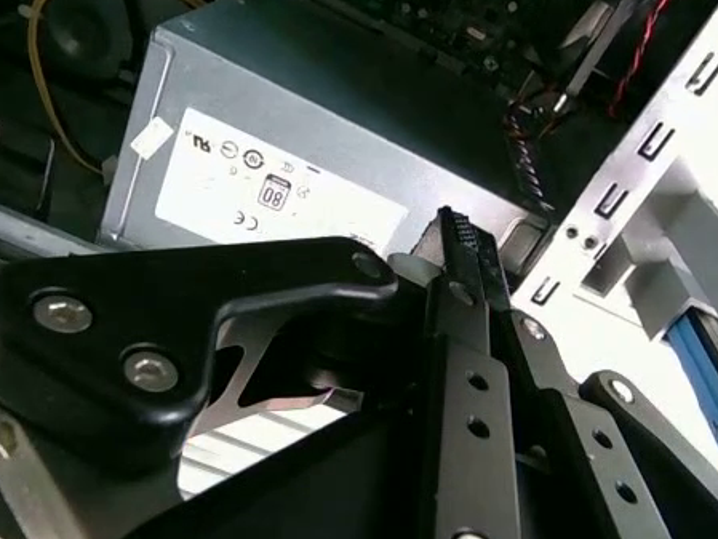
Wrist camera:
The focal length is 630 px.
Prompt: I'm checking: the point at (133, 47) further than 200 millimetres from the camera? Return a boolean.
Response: True

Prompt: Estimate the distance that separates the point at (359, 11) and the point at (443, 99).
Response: 75 millimetres

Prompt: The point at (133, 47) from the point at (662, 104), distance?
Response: 276 millimetres

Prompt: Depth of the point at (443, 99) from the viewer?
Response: 278 millimetres

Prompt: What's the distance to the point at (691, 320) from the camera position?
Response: 343 millimetres

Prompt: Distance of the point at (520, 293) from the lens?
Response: 210 millimetres

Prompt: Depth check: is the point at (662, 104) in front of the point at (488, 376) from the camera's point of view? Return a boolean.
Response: False

